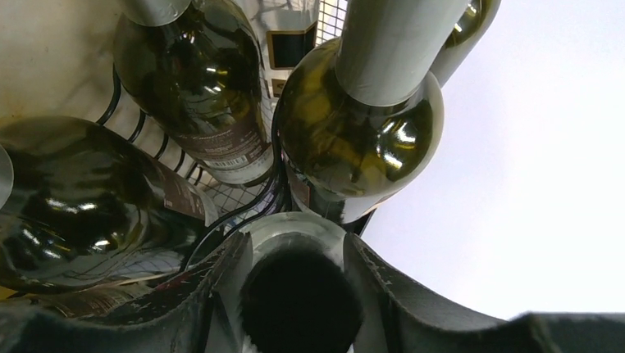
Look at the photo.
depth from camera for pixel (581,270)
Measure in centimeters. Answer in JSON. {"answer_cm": 62.7}
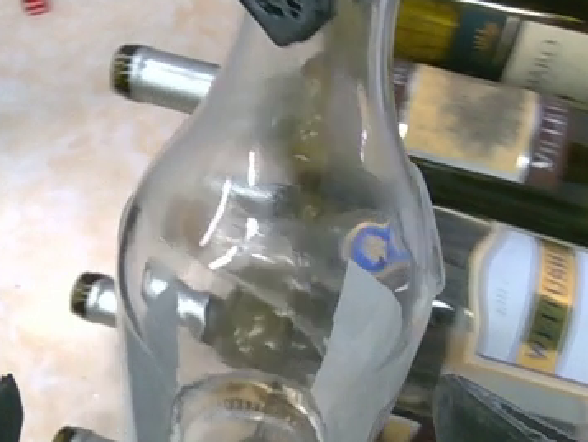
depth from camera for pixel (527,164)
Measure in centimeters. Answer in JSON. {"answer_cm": 32.9}
